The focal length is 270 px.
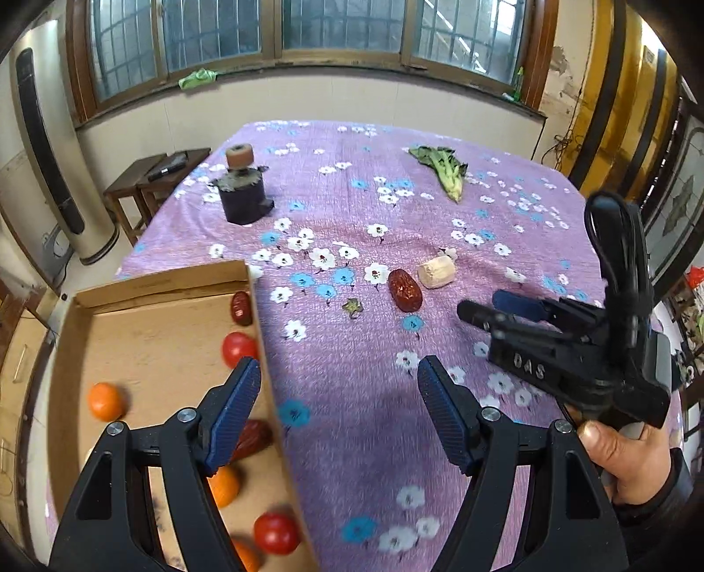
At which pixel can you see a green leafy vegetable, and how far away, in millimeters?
(445, 170), 403 millimeters

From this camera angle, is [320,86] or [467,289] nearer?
[467,289]

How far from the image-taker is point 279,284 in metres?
0.261

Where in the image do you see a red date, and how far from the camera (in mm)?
(405, 291), 237 mm

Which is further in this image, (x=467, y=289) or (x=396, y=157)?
(x=396, y=157)

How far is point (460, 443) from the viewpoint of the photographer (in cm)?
6.8

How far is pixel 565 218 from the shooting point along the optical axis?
1.288 feet

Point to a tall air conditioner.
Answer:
[49,145]

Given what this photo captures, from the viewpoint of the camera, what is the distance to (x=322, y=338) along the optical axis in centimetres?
22.9

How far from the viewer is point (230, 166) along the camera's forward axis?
0.281 meters

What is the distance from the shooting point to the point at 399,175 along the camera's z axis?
0.414 meters

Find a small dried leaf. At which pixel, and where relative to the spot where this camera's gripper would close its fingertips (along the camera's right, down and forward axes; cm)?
[353,307], offset (1.4, -1.8, 11.6)

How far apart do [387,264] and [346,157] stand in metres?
0.273

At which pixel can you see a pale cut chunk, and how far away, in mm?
[436, 272], 250 mm

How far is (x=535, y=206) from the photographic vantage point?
40.4cm

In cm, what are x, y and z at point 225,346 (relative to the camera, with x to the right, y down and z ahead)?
(-8.5, 4.3, 18.9)

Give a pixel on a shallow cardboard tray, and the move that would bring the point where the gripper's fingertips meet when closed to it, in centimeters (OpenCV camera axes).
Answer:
(163, 282), offset (-16.0, -4.1, 8.1)

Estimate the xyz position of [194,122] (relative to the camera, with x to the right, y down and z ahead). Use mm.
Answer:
(-745, -857, 1061)

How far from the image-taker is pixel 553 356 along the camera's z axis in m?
0.107

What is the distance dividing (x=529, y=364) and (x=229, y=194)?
0.322 m

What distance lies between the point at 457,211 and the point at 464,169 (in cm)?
14.2

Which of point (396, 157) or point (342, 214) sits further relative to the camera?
point (396, 157)

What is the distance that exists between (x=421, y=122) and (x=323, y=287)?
1.190m
